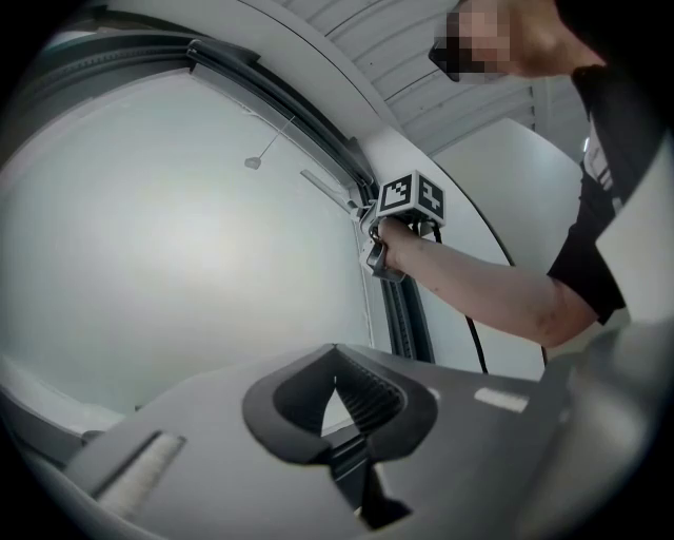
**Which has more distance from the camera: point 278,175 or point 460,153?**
Farther: point 460,153

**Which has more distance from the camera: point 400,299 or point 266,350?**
Farther: point 400,299

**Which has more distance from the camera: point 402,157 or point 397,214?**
Farther: point 402,157

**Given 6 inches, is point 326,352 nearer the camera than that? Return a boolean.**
True

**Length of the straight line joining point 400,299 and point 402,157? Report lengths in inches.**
Around 26.0 inches, point to point.

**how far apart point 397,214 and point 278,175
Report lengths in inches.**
~11.3 inches

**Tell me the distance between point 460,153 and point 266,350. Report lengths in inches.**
They're about 31.7 inches apart.

